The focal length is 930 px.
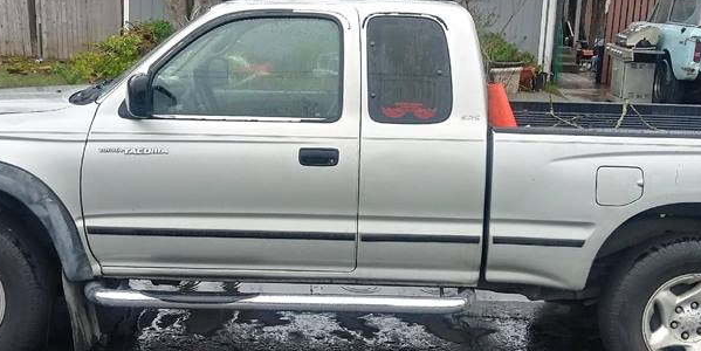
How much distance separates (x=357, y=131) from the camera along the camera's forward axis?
4.40 metres

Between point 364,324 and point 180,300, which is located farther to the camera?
point 364,324

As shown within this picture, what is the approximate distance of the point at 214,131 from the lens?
14.5 feet

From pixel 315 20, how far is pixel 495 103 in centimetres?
104

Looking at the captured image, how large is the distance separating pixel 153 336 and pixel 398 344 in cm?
140

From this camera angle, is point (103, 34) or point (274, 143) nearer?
point (274, 143)

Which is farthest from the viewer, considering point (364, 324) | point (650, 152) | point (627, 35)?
point (627, 35)

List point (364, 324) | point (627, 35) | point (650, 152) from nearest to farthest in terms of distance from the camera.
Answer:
point (650, 152) < point (364, 324) < point (627, 35)

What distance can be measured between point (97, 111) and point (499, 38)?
12.6 m

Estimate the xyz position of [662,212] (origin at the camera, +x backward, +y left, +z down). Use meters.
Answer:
(-4.43, -1.51, 0.18)

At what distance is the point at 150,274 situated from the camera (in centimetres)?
462

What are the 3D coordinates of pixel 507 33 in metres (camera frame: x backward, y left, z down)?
(-17.54, -2.98, -2.70)

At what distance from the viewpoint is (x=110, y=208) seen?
446cm

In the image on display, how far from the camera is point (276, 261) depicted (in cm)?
453

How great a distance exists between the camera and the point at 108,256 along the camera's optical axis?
456 cm

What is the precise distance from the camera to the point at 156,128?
4432 mm

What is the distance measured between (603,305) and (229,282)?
1980mm

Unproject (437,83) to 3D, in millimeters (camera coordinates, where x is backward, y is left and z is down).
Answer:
(-4500, -421, -447)

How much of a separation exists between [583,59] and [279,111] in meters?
18.8

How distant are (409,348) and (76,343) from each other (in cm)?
180

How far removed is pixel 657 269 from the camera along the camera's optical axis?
4436 millimetres

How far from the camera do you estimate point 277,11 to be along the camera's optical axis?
4.59 meters

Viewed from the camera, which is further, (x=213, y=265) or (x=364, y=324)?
(x=364, y=324)
